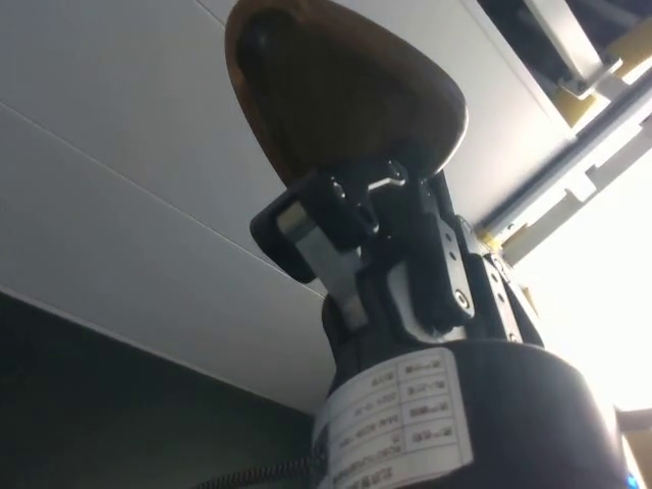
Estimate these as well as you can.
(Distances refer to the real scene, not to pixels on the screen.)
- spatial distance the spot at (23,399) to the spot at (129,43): 0.773 m.
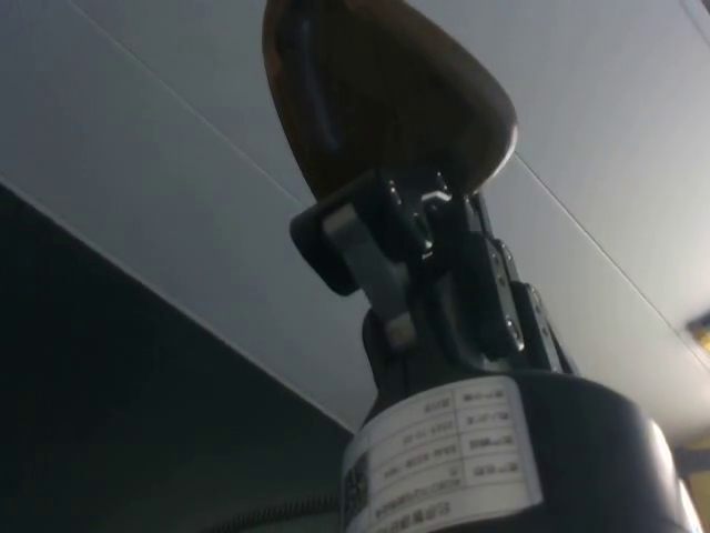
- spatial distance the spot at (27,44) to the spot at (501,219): 0.939 m.
